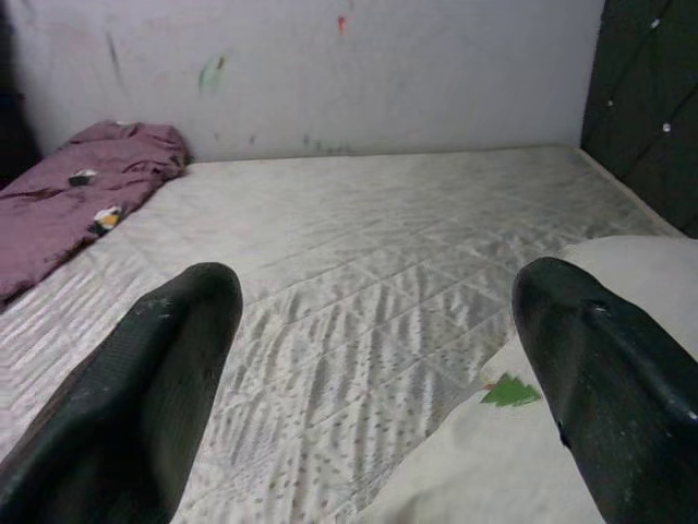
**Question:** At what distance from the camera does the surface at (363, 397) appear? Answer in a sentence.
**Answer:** The camera is 0.552 meters from the surface at (363, 397).

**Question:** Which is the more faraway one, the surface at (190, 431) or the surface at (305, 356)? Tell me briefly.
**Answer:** Looks like the surface at (305, 356).

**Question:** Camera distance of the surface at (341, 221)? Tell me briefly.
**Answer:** About 0.981 meters from the camera.

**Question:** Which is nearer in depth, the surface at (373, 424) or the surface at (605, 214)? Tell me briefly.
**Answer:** The surface at (373, 424), it seems.

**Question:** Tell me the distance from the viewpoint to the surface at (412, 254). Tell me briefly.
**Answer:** Close to 0.836 meters.

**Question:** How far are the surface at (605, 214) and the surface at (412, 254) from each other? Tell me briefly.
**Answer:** roughly 0.414 meters

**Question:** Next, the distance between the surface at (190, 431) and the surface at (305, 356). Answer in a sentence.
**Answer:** It's about 0.557 meters.

